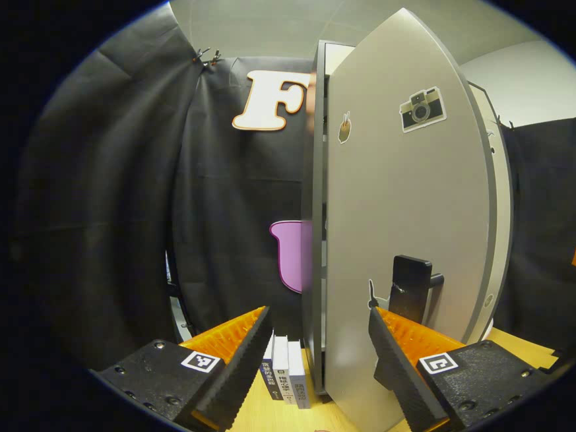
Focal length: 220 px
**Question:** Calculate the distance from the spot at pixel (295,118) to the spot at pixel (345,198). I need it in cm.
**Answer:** 49.5

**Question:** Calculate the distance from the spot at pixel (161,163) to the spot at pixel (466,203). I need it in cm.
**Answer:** 64.2

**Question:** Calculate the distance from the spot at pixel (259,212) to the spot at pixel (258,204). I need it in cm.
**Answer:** 2.8

